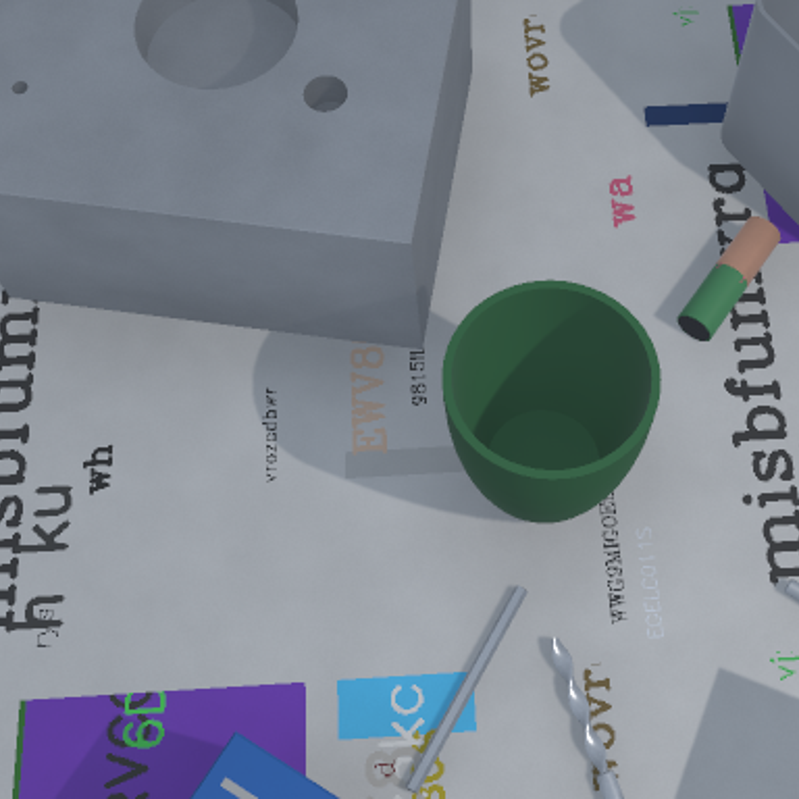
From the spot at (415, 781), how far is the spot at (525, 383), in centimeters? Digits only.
13.6

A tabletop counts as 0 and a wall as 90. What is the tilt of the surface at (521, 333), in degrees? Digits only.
85

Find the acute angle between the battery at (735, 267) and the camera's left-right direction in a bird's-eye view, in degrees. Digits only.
54

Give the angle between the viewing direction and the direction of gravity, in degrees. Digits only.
24

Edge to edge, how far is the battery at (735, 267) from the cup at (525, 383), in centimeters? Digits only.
4.6

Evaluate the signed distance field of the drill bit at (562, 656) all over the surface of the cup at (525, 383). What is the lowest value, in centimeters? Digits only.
3.7

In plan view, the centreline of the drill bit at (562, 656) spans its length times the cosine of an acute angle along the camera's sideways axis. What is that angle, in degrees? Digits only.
72

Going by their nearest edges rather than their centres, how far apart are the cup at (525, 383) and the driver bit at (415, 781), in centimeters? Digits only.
2.1

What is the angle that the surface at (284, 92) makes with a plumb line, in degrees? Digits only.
90

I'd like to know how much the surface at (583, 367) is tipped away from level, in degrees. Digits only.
80

